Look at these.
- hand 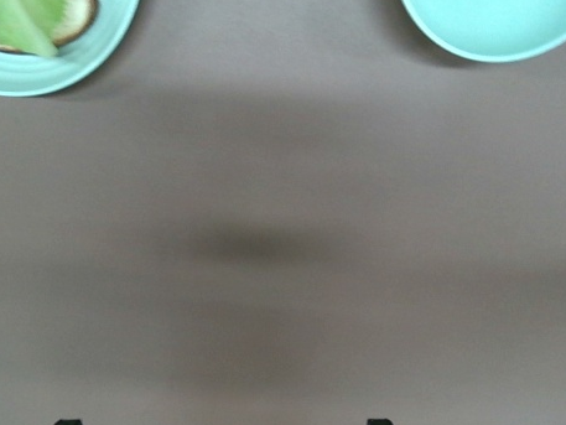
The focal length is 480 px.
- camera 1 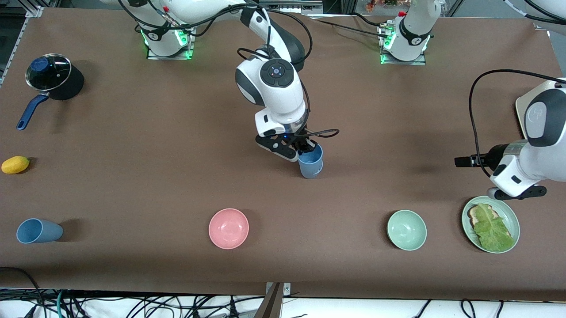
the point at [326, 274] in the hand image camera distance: 0.41 metres
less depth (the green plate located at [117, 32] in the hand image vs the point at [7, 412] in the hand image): the green plate located at [117, 32] in the hand image
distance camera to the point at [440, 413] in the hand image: 0.46 metres
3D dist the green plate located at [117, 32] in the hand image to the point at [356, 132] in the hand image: 0.18 metres
